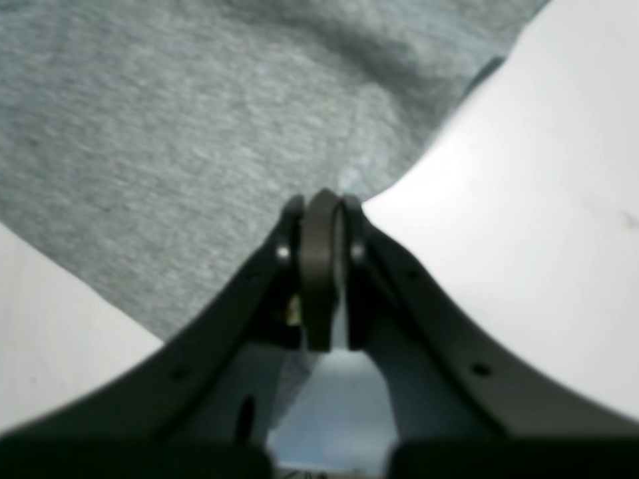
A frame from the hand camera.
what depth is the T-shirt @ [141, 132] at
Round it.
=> around 14 cm
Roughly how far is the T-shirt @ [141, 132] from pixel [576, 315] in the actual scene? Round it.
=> around 16 cm
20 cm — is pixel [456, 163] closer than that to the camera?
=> yes
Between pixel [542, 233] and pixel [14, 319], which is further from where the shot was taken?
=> pixel [14, 319]
